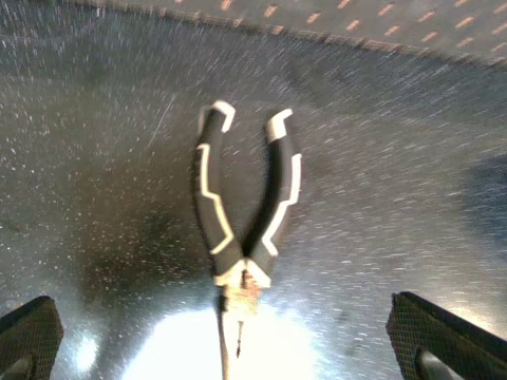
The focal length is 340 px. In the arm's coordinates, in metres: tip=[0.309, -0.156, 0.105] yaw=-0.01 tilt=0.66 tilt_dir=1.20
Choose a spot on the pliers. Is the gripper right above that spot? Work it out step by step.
Pliers: at (243, 268)
Going straight down, the gripper lands at: (182, 279)
Error right in the picture ≈ 0.029 m
Error up in the picture ≈ 0.007 m
Picture right, in the arm's axes = (cos(yaw), sin(yaw)) = (cos(-0.01), sin(-0.01)) = (1.000, -0.010)
Picture up, in the arm's axes = (-sin(yaw), cos(yaw)) = (0.010, 1.000)
Move = error right × picture right + error up × picture up = 0.029 × (1.000, -0.010) + 0.007 × (0.010, 1.000) = (0.029, 0.007) m
New position = tip + move = (0.309, -0.156) + (0.029, 0.007) = (0.338, -0.149) m
Distance to move = √(0.029² + 0.007²) = 0.030 m
Lined up (within 0.02 m)? 0.030 ≥ 0.02, so no
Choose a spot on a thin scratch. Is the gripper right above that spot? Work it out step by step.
Thin scratch: at (173, 95)
Going straight down, the gripper lands at: (182, 279)
Error right in the picture ≈ -0.009 m
Error up in the picture ≈ 0.101 m
Picture right, in the arm's axes = (cos(yaw), sin(yaw)) = (cos(-0.01), sin(-0.01)) = (1.000, -0.010)
Picture up, in the arm's axes = (-sin(yaw), cos(yaw)) = (0.010, 1.000)
Move = error right × picture right + error up × picture up = -0.009 × (1.000, -0.010) + 0.101 × (0.010, 1.000) = (-0.008, 0.101) m
New position = tip + move = (0.309, -0.156) + (-0.008, 0.101) = (0.301, -0.055) m
Distance to move = √((-0.008)² + 0.101²) = 0.101 m
Lined up (within 0.02 m)? 0.101 ≥ 0.02, so no
